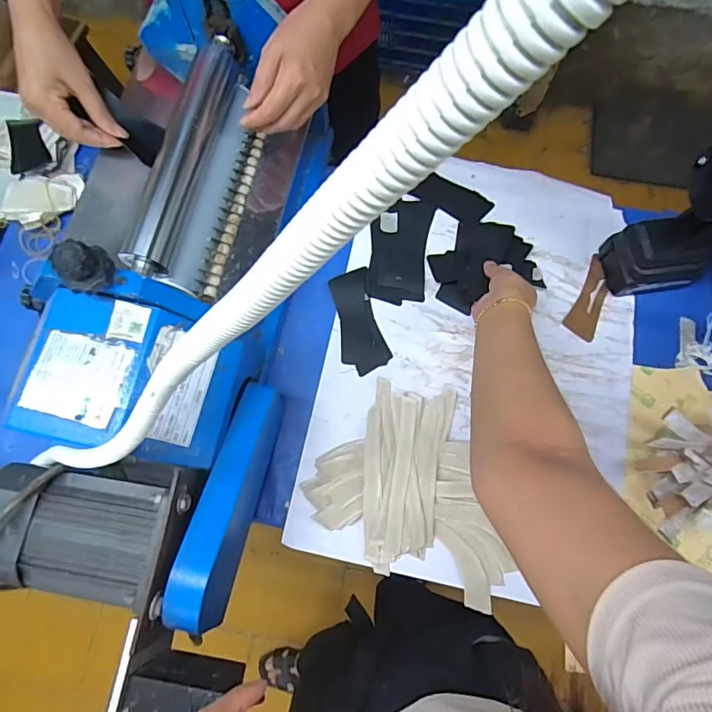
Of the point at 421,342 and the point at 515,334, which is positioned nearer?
the point at 515,334

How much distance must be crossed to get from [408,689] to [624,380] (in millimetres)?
436

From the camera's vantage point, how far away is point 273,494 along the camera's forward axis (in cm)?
60.0

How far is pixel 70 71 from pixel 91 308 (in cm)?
26.1

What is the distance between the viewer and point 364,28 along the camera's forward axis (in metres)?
0.722

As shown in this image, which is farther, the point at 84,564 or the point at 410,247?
the point at 410,247

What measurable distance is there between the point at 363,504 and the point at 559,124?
153.1 centimetres

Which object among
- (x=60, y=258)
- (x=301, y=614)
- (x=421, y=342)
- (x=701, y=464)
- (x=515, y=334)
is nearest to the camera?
(x=60, y=258)

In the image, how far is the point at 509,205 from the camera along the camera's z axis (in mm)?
689

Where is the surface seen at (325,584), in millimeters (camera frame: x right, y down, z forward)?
(-80, 609, 1302)

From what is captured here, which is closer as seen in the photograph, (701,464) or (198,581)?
(198,581)

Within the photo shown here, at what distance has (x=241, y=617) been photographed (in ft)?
4.055

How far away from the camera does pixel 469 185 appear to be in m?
0.707

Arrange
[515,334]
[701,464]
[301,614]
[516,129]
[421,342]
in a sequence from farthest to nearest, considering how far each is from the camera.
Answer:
[516,129]
[301,614]
[421,342]
[701,464]
[515,334]

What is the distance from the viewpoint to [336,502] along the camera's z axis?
22.66 inches

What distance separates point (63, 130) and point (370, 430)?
0.467 m

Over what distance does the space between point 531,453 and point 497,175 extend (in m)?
0.504

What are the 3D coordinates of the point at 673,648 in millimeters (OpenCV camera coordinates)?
(126, 116, 194)

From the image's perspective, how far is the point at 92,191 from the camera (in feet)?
1.837

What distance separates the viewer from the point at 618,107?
161.1 cm

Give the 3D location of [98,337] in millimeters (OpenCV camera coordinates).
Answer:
(-226, -16, 429)

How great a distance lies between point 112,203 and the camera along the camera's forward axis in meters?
0.565

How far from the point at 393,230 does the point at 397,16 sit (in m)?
1.096
